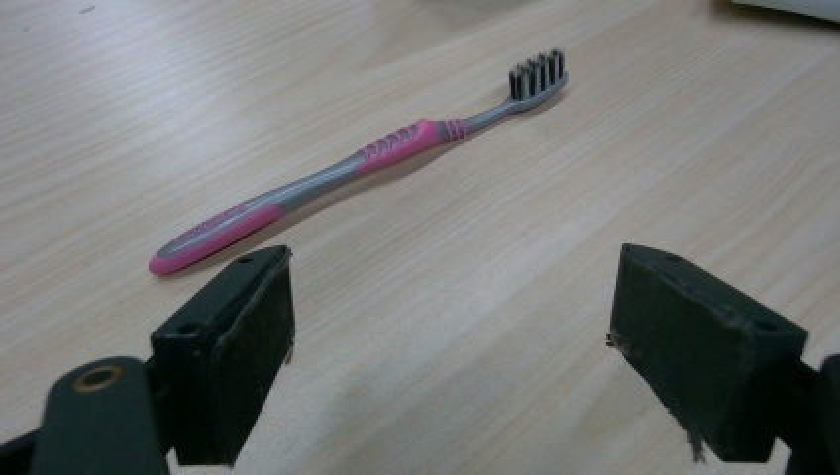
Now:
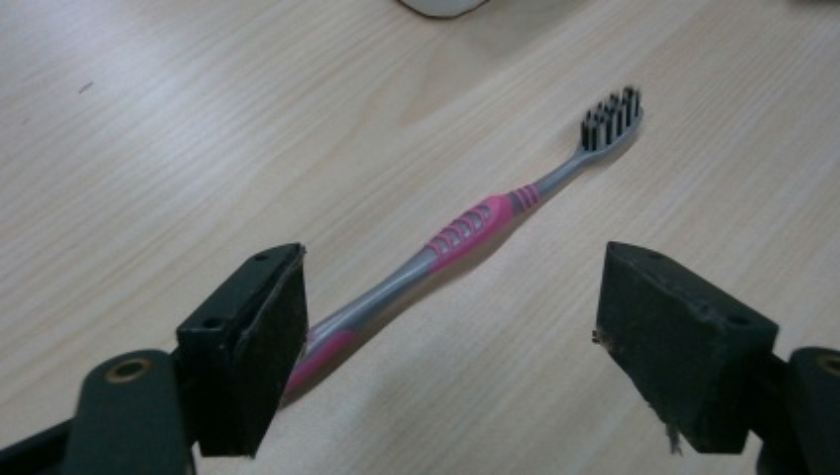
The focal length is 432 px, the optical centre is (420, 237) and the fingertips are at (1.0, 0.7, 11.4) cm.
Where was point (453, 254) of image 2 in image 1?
[380, 159]
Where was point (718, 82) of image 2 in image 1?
[638, 66]
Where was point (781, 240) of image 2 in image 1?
[663, 186]
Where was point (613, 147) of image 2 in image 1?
[536, 99]
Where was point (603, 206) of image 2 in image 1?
[520, 146]
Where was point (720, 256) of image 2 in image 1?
[610, 192]
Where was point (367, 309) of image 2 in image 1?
[298, 193]
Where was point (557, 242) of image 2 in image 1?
[475, 168]
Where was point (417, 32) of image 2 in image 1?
[392, 2]
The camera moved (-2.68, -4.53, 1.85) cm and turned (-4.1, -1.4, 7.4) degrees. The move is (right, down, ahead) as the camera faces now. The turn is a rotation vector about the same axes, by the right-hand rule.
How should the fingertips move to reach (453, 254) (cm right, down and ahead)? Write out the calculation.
In image 1: (380, 159)
Lens distortion: small
With the camera's turn undone = (380, 159) rotated by (4.1, 1.4, -7.4) degrees = (378, 132)
Parallax in y = 132 - 254 = -122 px
Pixels from centre = 132 - 237 = -105 px
Depth = (focal length · move down - pixels from centre · move ahead) / parallax = (432 · (-4.53) - (-105) · 1.85) / (-122) = (-1956.96 - (-194.25)) / (-122) = -1762.71 / (-122) = 14.4 cm
Right of the camera = (x - centre x) · depth / focal length = (453 - 420) · 14.4 / 432 = 1.1 cm
Down from the camera = (y - centre y) · depth / focal length = (254 - 237) · 14.4 / 432 = 0.6 cm
From the fingertips = (right, down, depth) - fingertips = (1.1, 0.6, 14.4) - (1.0, 0.7, 11.4) = (0.1, -0.1, 3.0) cm
Is that point where the fingertips would close? no
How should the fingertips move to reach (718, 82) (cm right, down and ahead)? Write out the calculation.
In image 1: (638, 66)
Lens distortion: small
With the camera's turn undone = (638, 66) rotated by (4.1, 1.4, -7.4) degrees = (632, -2)
Parallax in x = 632 - 718 = -86 px
Pixels from centre = 632 - 420 = 212 px
Depth = (focal length · move right - pixels from centre · move ahead) / parallax = (432 · (-2.68) - 212 · 1.85) / (-86) = (-1157.76 - 392.2) / (-86) = -1549.96 / (-86) = 18.0 cm
Right of the camera ≈ 12.6 cm
Down from the camera ≈ -6.6 cm
From the fingertips = (right, down, depth) - fingertips = (12.6, -6.6, 18.0) - (1.0, 0.7, 11.4) = (11.6, -7.3, 6.6) cm
Is that point where the fingertips would close? no
